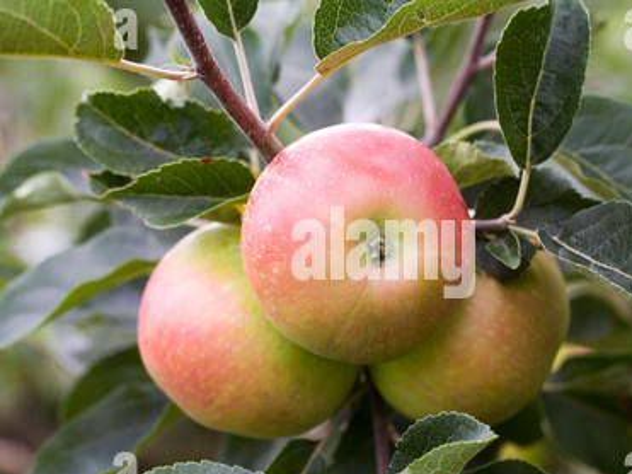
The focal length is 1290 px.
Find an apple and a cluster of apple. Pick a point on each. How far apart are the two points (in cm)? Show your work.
Apple: pixel (358, 242), depth ~ 40.0 cm
Cluster of apple: pixel (346, 295), depth ~ 39.9 cm
Difference in the image plane ~ 1.7 cm
Depth difference = 40.0 - 39.9 = 0.1 cm
Straight-line distance = sqrt(difference in the image plane**2 + depth difference**2) = sqrt(1.7**2 + 0.1**2) = 1.7 cm
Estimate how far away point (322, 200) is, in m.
0.395
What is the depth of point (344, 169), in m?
0.400
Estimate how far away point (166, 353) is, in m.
0.441
